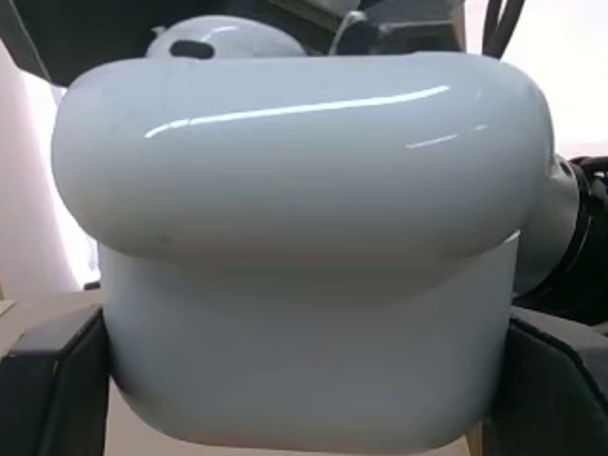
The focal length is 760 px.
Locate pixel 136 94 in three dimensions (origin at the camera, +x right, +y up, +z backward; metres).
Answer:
(-0.017, 0.014, -0.077)

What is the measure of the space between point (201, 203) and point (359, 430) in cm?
3.7

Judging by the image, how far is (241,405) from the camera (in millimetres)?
93

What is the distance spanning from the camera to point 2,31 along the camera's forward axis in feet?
0.463

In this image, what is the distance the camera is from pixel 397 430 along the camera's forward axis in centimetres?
9.2

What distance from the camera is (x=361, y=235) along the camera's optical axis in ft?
0.252

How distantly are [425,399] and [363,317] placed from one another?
0.043 ft

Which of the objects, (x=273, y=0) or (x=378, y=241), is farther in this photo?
(x=273, y=0)

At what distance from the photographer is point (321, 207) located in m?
0.075

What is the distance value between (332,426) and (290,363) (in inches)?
0.39

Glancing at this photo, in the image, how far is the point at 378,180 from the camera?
74 millimetres

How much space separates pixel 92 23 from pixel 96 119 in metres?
0.073

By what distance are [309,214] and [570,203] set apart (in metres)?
0.216

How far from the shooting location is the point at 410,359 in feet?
0.294

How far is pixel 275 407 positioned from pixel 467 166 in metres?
0.039

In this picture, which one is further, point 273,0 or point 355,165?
point 273,0

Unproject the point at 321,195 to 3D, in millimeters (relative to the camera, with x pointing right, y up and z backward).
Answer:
(2, 3, -75)

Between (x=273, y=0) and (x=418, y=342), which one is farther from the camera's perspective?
(x=273, y=0)

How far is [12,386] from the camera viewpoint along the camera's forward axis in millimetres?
72

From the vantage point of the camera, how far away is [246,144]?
7.5cm

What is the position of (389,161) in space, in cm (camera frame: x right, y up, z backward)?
(0.8, 0.6, -7.4)
